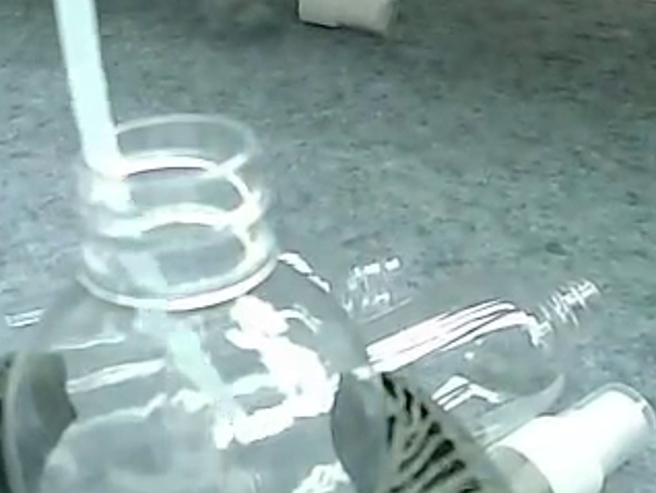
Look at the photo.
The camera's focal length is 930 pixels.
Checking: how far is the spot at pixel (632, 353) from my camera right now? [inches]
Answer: Roughly 10.9 in from the viewpoint.
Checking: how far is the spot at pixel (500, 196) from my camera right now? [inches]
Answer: Roughly 13.0 in from the viewpoint.
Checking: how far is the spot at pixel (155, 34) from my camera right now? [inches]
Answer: Roughly 16.7 in from the viewpoint.
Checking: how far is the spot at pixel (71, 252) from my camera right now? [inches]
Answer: Roughly 12.2 in from the viewpoint.
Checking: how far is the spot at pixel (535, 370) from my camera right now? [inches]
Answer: Roughly 10.7 in from the viewpoint.
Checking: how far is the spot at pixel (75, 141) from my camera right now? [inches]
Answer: Roughly 14.1 in from the viewpoint.
